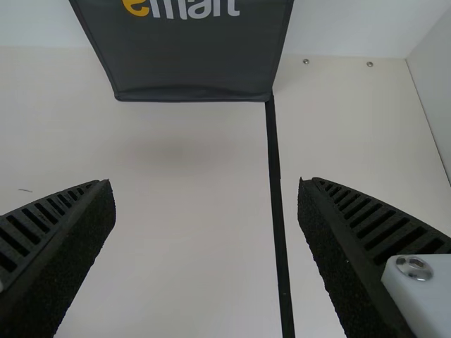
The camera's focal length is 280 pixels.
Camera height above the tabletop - 43 cm
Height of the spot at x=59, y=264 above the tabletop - 35 cm
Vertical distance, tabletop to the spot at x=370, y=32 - 6 cm
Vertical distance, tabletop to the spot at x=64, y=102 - 0 cm
